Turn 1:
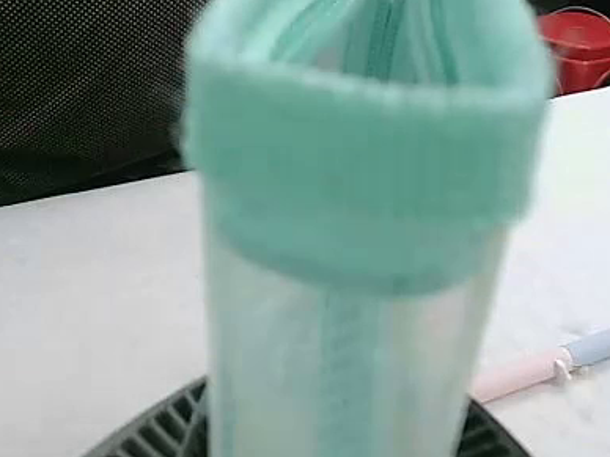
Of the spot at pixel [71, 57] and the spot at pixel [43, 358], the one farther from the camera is the spot at pixel [71, 57].
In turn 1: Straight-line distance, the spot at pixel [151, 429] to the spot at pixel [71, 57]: 53.1 cm.
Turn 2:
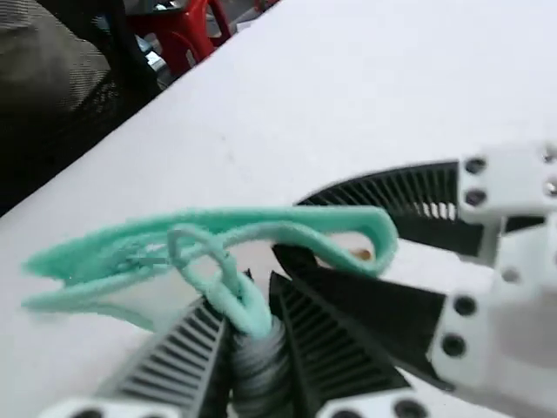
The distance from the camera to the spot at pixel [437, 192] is 14.7 cm.
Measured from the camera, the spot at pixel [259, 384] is 9.9 cm away.
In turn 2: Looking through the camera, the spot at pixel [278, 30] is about 55.5 cm away.
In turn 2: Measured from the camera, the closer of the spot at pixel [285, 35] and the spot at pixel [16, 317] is the spot at pixel [16, 317].
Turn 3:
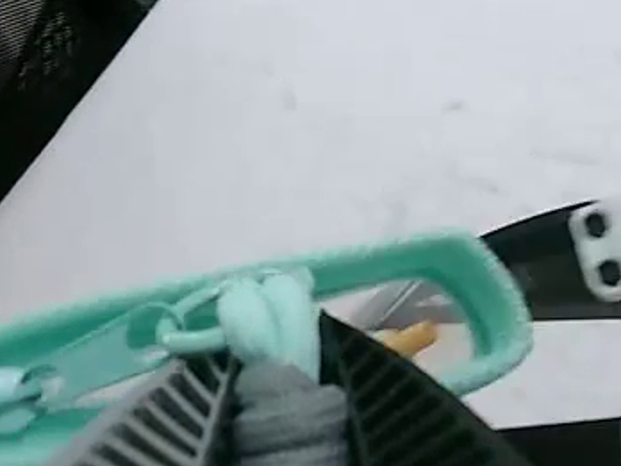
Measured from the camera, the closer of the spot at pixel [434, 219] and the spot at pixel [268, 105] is the spot at pixel [434, 219].
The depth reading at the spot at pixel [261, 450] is 10.3 cm.
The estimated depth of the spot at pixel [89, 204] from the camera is 51.2 cm.
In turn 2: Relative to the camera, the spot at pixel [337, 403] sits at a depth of 7.5 cm.
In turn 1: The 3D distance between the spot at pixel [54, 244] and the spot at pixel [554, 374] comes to 28.7 cm.
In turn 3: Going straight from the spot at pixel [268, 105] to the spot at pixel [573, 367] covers 23.9 cm.
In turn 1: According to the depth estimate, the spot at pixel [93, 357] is 34.0 cm from the camera.
